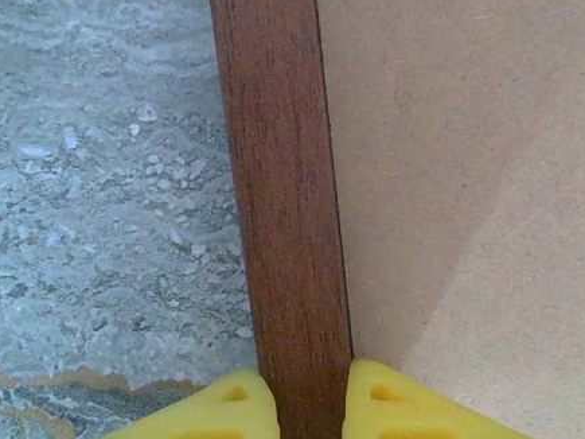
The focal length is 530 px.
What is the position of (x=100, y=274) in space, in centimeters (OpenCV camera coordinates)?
(-3.4, 1.0, 9.5)

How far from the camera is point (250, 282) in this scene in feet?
0.28

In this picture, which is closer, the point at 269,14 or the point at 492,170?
the point at 269,14

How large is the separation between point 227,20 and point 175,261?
4.3cm

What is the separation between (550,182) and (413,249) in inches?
1.16

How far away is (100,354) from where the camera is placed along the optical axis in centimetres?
9.8

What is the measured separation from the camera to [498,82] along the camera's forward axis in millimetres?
96

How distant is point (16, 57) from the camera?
0.09m

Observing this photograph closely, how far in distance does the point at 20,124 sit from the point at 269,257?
0.158 feet

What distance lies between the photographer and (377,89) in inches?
3.73

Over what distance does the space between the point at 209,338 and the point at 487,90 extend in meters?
0.07

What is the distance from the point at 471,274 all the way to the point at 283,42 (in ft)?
0.19

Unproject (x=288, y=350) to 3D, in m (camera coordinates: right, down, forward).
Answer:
(-0.001, 0.021, 0.087)

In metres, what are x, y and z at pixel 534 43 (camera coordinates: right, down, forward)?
(0.045, -0.032, 0.095)

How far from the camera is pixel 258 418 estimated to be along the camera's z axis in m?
0.07

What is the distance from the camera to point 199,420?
7.3 centimetres

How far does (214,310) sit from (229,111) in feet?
0.12

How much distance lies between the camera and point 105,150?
91mm

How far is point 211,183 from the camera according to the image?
9.4cm

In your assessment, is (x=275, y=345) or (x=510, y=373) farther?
(x=510, y=373)

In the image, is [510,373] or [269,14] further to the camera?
[510,373]
